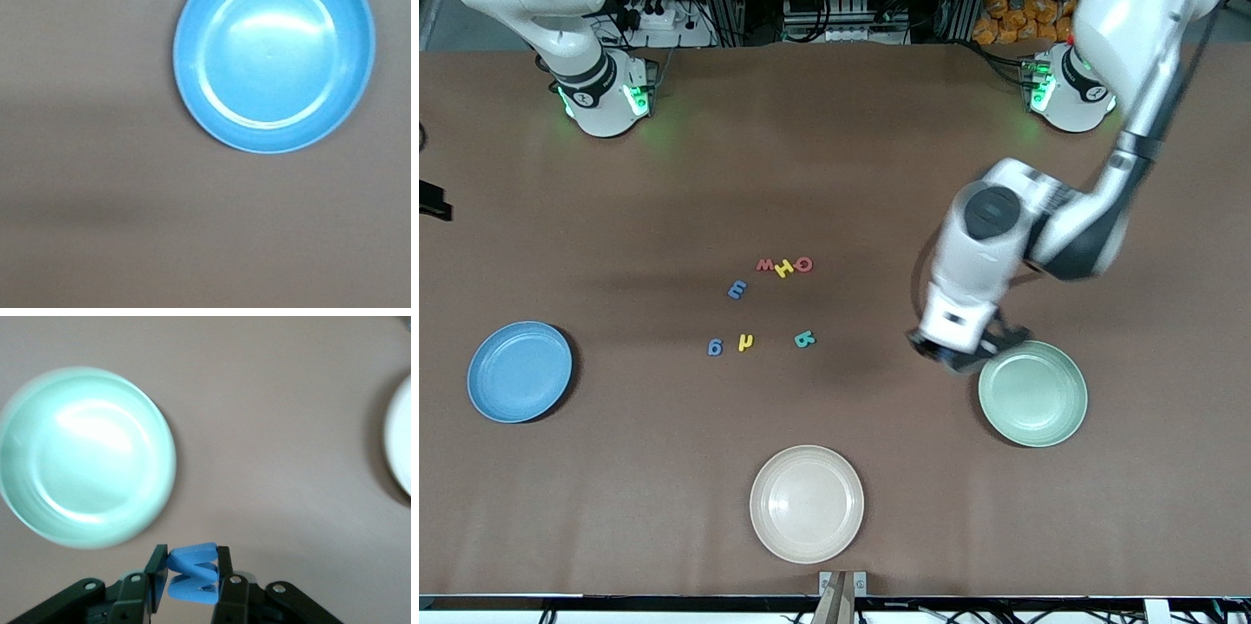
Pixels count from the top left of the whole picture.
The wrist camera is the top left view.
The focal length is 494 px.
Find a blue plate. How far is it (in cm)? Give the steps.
Pixel: (274, 50)
Edges: (172, 48), (376, 48)
Apparent size = 376 − 172 = 204 px
Real size ≈ 20.1 cm
Depth = focal length × real size ÷ apparent size = 494 × 20.1 ÷ 204 = 48.7 cm
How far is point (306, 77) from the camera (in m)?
0.51
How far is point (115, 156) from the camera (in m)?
0.55
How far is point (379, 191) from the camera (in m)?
0.56
